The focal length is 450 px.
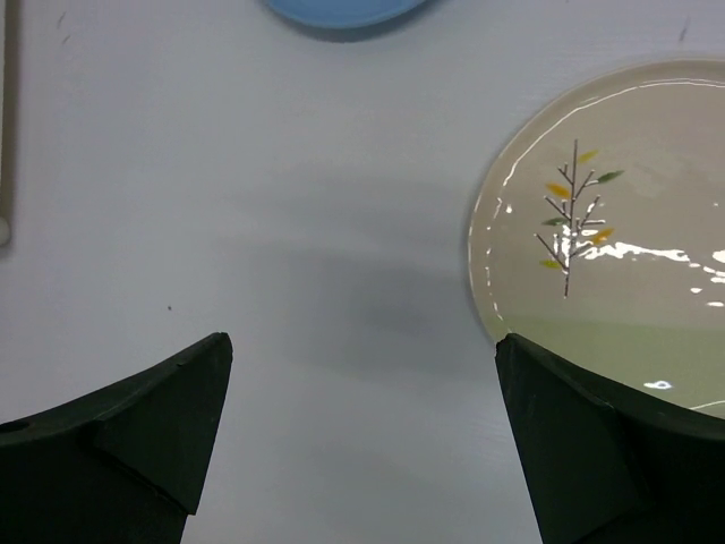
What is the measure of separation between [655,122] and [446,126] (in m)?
0.119

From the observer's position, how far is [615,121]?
0.839 ft

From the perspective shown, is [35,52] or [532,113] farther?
[35,52]

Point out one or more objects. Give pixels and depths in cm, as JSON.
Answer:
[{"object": "cream sprig plate", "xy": [600, 261], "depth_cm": 26.4}]

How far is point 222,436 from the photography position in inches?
14.46

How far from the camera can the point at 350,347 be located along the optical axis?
32.5 cm

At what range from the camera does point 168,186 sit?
0.363m

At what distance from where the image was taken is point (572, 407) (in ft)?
0.313

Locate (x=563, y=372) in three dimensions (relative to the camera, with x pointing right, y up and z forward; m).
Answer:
(0.045, -0.022, 0.104)

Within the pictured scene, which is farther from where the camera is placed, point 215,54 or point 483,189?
point 215,54

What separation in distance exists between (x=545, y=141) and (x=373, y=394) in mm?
204

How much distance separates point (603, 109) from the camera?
0.844 ft

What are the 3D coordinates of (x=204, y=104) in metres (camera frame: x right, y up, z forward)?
(-0.130, 0.135, 0.346)

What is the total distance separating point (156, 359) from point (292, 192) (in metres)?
0.192

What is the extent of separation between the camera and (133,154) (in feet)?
1.219

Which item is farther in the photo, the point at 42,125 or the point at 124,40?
the point at 42,125

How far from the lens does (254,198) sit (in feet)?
1.114

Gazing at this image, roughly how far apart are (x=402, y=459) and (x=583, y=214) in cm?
20.6
